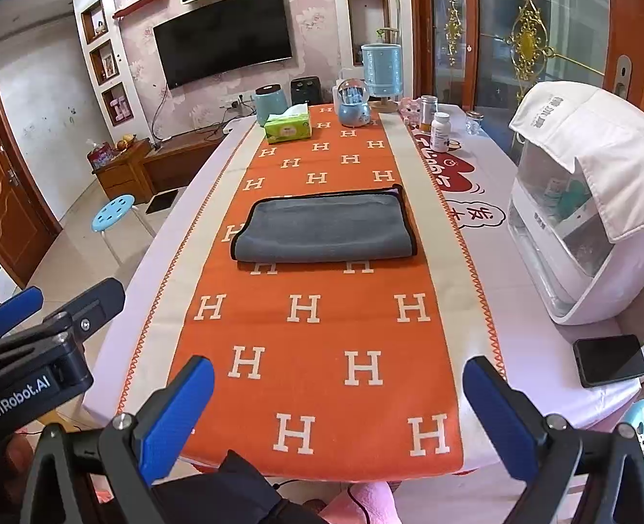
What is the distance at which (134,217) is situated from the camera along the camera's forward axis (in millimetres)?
2165

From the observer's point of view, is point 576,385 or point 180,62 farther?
point 180,62

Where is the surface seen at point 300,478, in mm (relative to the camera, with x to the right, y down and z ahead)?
(-27, 236, 261)

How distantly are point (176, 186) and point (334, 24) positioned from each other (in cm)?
188.4

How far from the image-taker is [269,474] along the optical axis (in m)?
0.27

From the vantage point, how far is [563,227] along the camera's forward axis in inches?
11.32

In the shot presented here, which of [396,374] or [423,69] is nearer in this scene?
[396,374]

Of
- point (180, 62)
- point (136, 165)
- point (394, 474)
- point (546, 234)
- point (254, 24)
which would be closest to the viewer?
point (394, 474)

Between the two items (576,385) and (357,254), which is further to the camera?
(357,254)

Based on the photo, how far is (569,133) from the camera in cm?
23.0

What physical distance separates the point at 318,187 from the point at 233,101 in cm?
211.1

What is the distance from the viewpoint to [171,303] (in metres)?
0.45

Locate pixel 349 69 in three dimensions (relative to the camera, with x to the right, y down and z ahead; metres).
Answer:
(0.188, -1.460, 1.901)

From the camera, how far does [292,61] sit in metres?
1.95

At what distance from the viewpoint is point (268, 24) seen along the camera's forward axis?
1.67 meters

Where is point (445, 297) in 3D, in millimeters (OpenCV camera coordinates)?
(174, 50, 388)

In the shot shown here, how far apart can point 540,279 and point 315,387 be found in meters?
0.37

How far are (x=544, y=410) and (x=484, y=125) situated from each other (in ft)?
3.03

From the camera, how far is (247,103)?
2202 millimetres

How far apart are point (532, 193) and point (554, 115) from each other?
13.2 centimetres

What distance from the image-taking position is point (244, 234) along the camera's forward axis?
49.7cm

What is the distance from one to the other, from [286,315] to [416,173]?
43.9 cm

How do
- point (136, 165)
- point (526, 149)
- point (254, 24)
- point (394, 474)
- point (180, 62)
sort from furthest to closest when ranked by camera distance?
1. point (136, 165)
2. point (180, 62)
3. point (254, 24)
4. point (526, 149)
5. point (394, 474)
